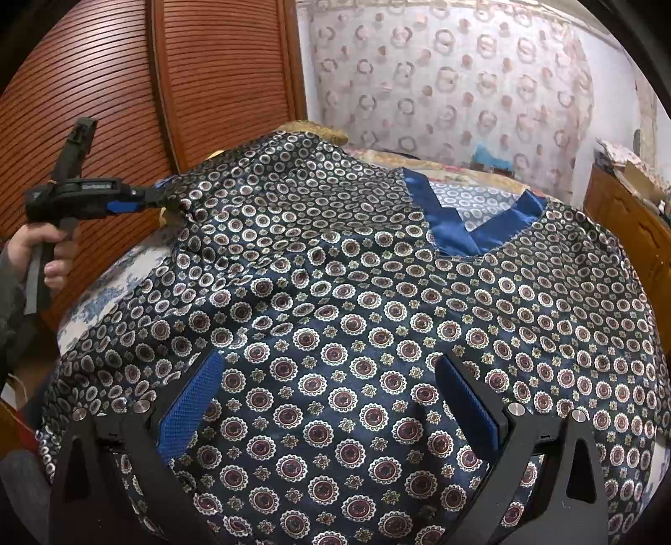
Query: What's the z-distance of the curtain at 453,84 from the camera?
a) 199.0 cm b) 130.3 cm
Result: b)
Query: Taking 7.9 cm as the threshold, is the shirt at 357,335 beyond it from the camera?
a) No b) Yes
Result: b)
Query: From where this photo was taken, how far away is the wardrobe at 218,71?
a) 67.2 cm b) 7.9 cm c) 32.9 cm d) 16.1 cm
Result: a)
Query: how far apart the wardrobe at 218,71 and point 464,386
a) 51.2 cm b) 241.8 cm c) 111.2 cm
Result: c)
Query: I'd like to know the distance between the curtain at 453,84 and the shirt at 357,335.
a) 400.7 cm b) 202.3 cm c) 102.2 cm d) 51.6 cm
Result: b)
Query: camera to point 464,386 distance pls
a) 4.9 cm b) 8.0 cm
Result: b)
